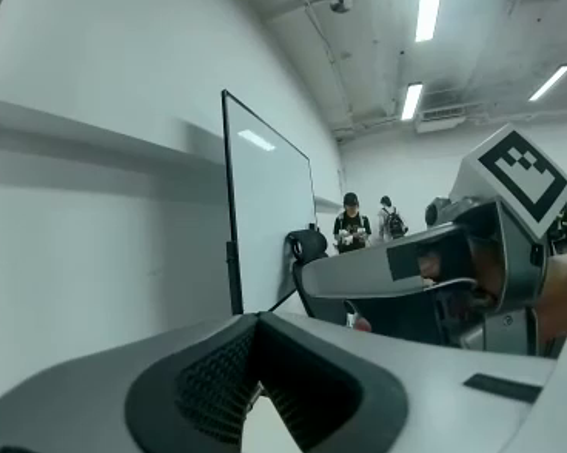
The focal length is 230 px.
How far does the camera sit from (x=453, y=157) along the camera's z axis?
4.191 metres

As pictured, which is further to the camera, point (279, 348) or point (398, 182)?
point (398, 182)

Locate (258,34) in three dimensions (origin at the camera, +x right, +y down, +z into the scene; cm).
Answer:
(-15.8, -150.5, 147.4)

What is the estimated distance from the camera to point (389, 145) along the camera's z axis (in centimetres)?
455.4

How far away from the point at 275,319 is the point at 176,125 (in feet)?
2.619

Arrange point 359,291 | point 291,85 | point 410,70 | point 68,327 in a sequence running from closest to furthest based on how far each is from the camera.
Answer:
1. point 359,291
2. point 68,327
3. point 291,85
4. point 410,70

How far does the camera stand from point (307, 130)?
8.103 ft

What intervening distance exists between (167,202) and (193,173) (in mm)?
209

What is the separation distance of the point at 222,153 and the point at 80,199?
1.935 ft

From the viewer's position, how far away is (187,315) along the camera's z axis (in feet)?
2.910

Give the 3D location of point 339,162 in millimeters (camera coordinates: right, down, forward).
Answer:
(1156, -1279, 4591)

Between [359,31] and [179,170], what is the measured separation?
2579 mm

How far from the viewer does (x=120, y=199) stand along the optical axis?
641 millimetres

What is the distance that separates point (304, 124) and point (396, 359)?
8.499ft

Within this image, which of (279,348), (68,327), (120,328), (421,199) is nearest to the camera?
(279,348)

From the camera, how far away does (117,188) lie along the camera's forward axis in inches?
24.82

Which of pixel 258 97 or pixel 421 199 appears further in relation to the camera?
pixel 421 199

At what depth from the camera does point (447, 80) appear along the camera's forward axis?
2993 mm

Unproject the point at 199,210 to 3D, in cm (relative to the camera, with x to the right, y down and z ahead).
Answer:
(-37.5, -7.0, 99.5)

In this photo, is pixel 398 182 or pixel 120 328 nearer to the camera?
pixel 120 328

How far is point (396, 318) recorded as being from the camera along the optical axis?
14.1cm

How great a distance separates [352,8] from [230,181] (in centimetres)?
235.0

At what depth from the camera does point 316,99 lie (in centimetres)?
309.6
